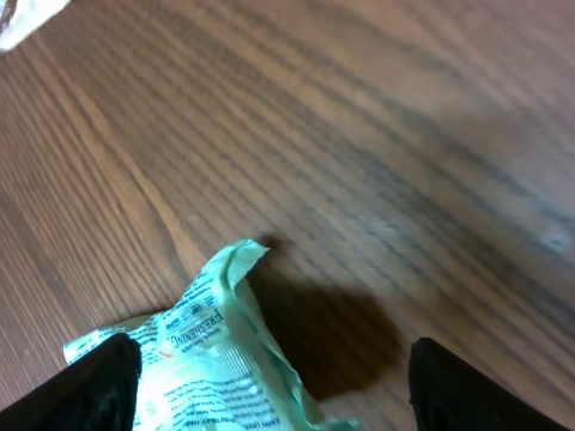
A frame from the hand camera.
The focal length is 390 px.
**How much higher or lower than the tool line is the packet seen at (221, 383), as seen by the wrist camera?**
25 millimetres down.

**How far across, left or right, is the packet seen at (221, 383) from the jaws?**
19 millimetres left.

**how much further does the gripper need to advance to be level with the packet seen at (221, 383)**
14 millimetres.

